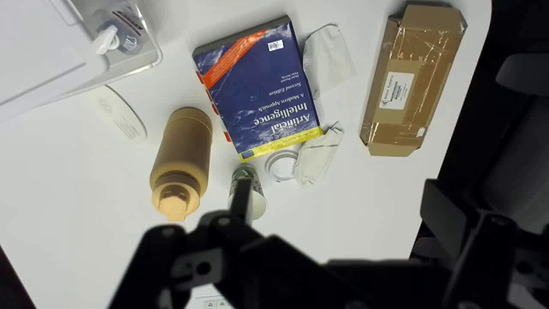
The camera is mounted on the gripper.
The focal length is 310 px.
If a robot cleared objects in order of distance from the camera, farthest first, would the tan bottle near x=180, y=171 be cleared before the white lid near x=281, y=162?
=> no
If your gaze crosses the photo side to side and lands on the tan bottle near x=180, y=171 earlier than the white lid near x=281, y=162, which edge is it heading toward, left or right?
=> right
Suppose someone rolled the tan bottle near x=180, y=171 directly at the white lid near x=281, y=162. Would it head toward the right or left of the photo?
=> right
